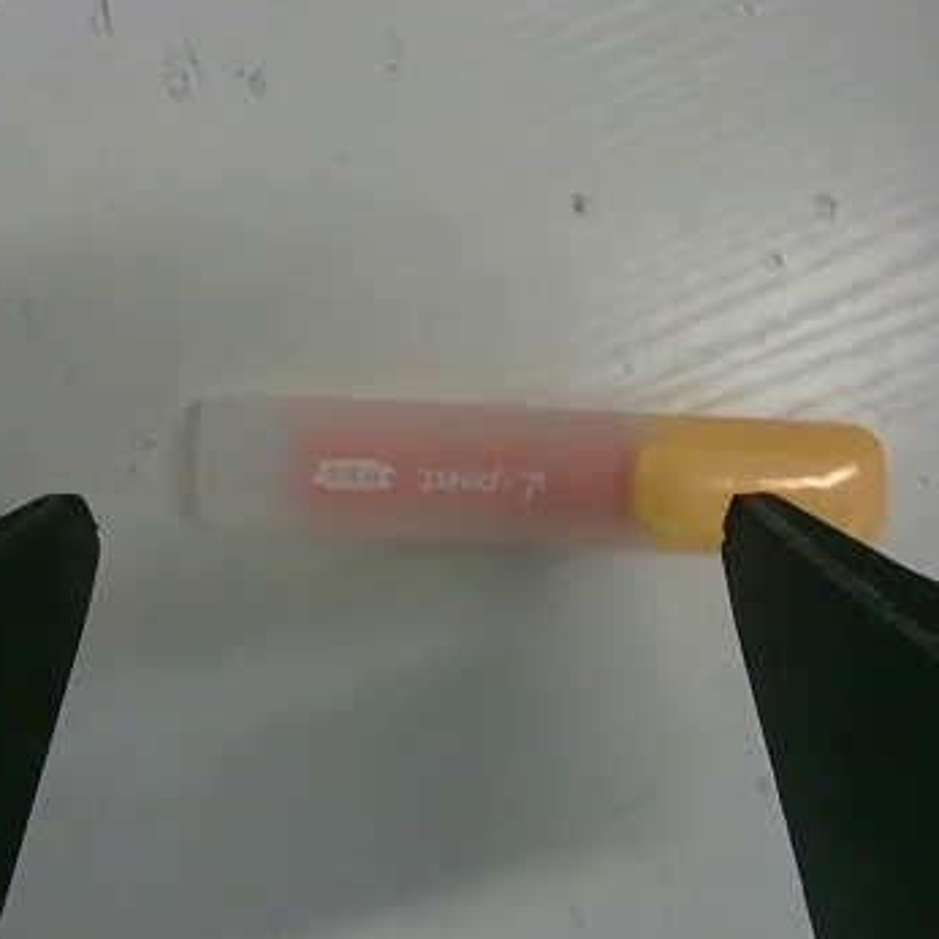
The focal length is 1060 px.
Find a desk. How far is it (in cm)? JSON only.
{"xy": [793, 61], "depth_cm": 18.6}
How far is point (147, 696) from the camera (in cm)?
18.8
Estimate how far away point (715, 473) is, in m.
0.18
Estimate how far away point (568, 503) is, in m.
0.19
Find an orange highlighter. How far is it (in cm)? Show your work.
Location: (527, 470)
Opposite edges: (179, 462), (889, 490)
Size in the image = √((889 − 179)² + (490 − 462)²) = 711 px
Physical size ≈ 12.4 cm
Distance from the camera = focal length × physical size ÷ size in the image = 1060 × 12.4 ÷ 711 = 18.5 cm
